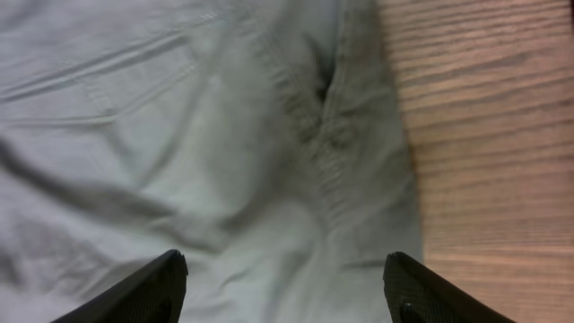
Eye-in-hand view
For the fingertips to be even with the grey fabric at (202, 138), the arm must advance 10.1 cm.
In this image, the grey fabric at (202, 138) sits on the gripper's left.
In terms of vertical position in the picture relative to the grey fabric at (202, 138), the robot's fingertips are further down.
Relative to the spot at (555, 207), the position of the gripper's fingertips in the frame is lower.
